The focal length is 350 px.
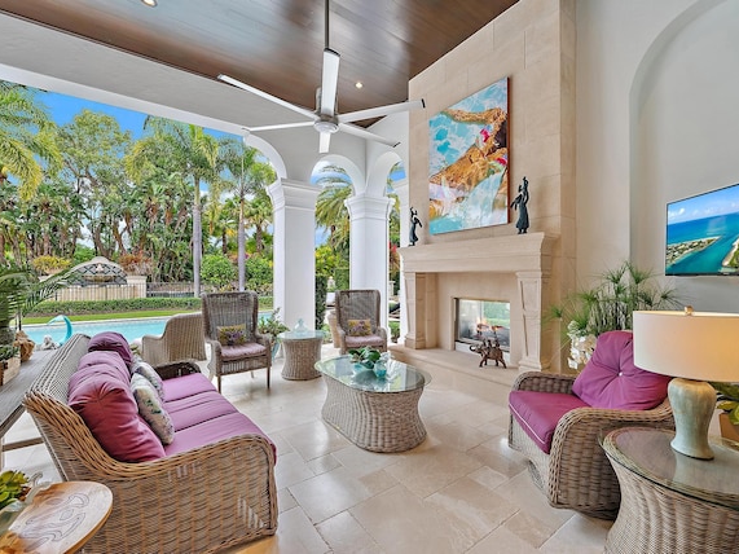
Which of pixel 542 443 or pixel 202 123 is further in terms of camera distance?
pixel 202 123

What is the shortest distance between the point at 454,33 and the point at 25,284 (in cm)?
449

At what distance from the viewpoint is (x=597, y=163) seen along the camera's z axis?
3.11 metres

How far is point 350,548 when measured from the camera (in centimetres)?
163

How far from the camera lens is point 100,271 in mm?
11561

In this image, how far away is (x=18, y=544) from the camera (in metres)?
0.97

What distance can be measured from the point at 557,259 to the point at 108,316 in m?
12.7

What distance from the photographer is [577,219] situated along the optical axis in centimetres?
326

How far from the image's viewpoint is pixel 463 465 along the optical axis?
228 centimetres

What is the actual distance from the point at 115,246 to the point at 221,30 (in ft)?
37.9

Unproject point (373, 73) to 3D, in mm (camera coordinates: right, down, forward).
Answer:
(65, -2668, 4524)

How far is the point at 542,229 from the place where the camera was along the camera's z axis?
10.8 ft

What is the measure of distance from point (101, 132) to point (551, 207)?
14.5 metres

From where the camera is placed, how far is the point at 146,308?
1204 cm

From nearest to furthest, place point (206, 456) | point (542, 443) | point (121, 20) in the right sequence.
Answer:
1. point (206, 456)
2. point (542, 443)
3. point (121, 20)

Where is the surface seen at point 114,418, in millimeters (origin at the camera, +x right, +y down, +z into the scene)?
(-999, 557, 1416)

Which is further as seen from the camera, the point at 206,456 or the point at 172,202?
the point at 172,202

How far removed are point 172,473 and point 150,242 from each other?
13.7m

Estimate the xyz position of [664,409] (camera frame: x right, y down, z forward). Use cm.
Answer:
(155, 69, 174)

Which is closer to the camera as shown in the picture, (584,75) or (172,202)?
(584,75)

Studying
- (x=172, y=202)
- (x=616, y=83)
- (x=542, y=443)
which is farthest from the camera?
(x=172, y=202)

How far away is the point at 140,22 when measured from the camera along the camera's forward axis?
12.0 ft

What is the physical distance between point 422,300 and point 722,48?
138 inches
